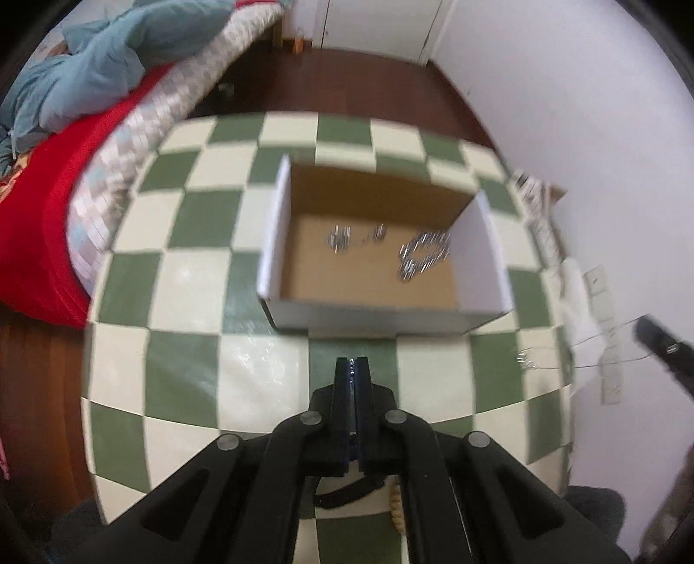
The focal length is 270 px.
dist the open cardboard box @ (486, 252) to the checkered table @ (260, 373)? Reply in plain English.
That's roughly 216mm.

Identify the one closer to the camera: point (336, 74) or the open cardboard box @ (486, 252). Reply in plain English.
the open cardboard box @ (486, 252)

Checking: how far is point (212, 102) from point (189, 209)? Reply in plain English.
I'd say 1242mm.

